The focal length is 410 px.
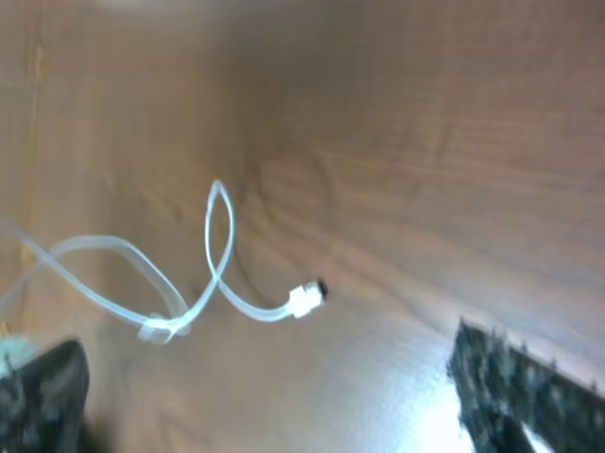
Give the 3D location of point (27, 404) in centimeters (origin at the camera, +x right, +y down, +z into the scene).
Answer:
(-4.9, 3.2, 6.7)

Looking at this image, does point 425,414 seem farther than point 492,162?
Yes

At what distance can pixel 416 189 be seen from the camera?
22.5 cm

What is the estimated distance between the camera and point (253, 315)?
318mm

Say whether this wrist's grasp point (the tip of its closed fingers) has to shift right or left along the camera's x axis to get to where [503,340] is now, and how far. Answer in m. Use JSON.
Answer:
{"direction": "right", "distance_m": 0.101}

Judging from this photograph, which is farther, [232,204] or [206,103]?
[206,103]

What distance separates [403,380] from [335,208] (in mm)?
107

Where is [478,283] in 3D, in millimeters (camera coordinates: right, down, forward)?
(82, 27, 203)

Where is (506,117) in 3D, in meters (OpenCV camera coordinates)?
(0.092, -0.050, 0.196)

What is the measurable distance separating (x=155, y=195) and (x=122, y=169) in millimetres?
99

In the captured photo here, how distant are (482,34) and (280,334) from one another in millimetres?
218

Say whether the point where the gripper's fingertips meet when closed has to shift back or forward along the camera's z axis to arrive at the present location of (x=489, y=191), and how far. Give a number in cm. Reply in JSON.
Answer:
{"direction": "forward", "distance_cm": 10.6}

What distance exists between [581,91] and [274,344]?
231 mm

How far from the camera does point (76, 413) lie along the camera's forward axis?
85mm

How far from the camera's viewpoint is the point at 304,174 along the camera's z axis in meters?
0.282

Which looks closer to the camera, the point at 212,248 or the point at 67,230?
the point at 212,248

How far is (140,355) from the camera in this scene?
0.459m

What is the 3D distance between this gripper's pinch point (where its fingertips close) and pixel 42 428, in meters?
0.045

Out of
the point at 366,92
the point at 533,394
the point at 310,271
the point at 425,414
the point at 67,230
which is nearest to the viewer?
the point at 533,394

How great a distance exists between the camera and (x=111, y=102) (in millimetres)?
527

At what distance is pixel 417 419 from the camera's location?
0.224 meters

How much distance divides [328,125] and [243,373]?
202mm

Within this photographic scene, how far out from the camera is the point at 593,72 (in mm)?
175

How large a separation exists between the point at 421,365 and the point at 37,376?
193mm

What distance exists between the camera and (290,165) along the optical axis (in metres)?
0.291

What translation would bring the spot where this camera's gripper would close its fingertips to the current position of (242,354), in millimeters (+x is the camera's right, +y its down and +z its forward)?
(-38, 69, 232)

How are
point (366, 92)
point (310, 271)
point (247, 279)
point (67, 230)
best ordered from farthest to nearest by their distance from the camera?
point (67, 230)
point (247, 279)
point (310, 271)
point (366, 92)
